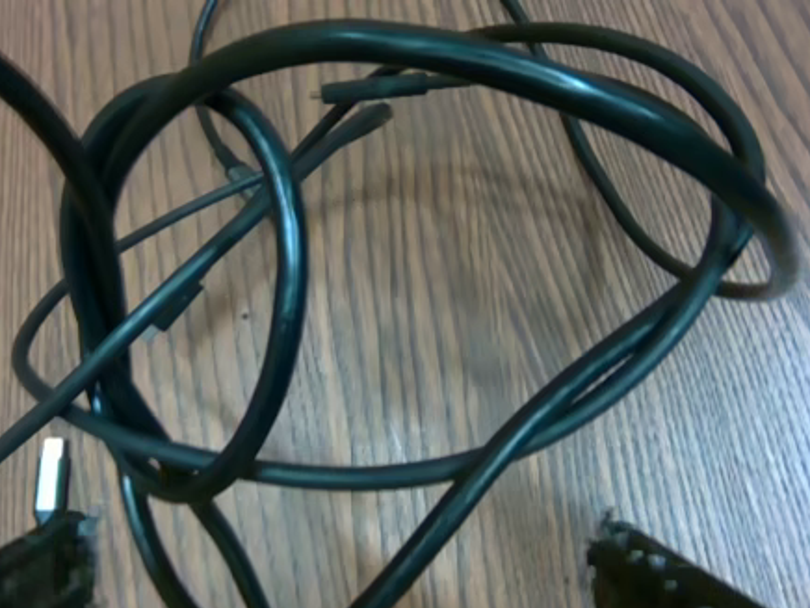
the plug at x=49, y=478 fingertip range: 185 mm.
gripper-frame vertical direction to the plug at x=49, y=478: Down.
